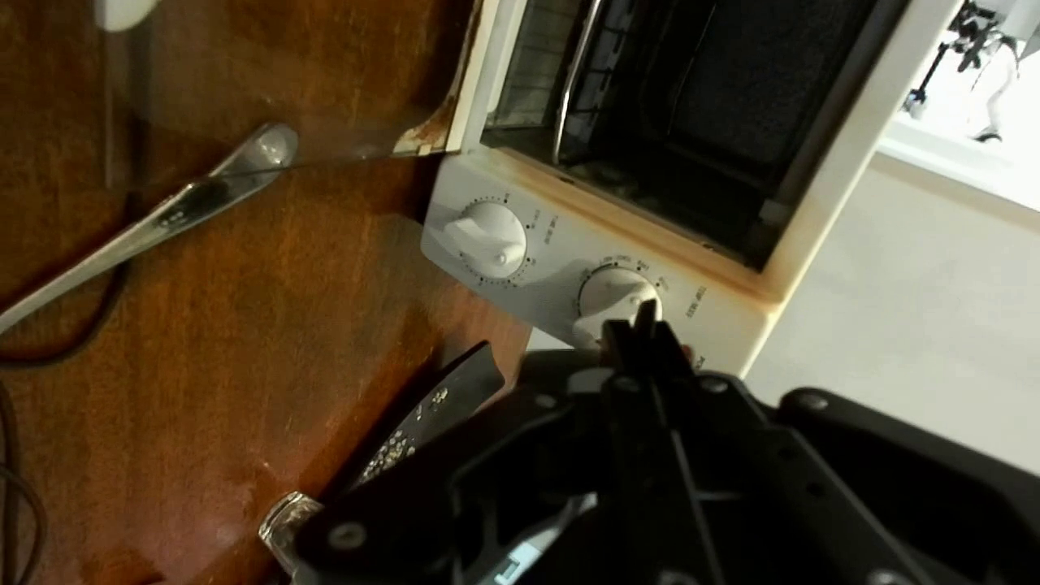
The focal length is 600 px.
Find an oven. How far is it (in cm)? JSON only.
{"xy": [669, 123], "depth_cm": 48.8}
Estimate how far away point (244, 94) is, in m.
0.218
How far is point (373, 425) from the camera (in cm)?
44.5
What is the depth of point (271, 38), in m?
0.216
